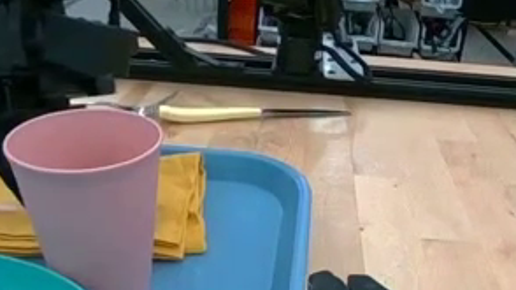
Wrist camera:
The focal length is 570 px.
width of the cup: 7 cm
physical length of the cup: 10 cm
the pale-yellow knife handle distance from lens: 61 cm
